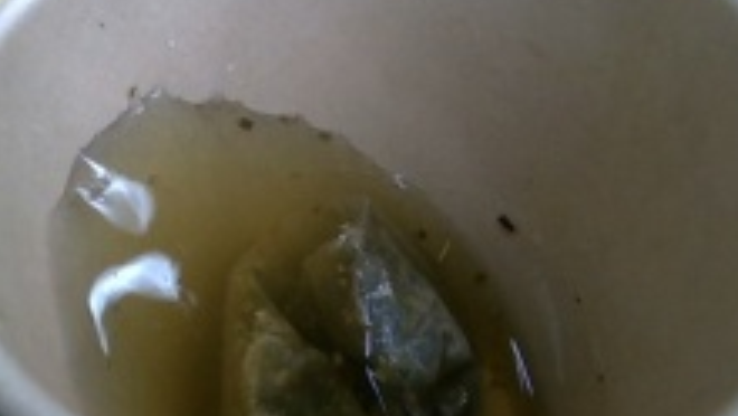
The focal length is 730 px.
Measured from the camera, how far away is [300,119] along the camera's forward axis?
0.115 meters

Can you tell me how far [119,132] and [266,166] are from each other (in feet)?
0.089

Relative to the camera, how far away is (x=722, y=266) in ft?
0.264

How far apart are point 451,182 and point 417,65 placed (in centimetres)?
2.1

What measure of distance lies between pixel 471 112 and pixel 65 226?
0.196 feet

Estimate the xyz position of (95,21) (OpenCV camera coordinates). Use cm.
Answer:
(-3.3, -2.2, 8.4)

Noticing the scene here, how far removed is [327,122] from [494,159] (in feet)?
0.087

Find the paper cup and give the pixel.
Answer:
[407, 229]

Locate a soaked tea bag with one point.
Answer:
[347,347]

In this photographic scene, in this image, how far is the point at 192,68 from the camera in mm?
98

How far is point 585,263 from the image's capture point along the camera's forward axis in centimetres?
10.2

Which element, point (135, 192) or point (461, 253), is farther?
point (461, 253)

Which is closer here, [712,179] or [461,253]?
[712,179]

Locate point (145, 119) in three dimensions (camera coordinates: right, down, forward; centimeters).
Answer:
(-3.0, -1.2, 9.5)

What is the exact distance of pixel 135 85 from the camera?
0.092m

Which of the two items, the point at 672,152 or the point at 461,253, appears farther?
the point at 461,253

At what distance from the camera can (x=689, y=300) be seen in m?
0.085

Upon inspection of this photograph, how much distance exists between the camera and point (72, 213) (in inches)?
3.39

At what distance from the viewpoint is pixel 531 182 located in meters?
0.109
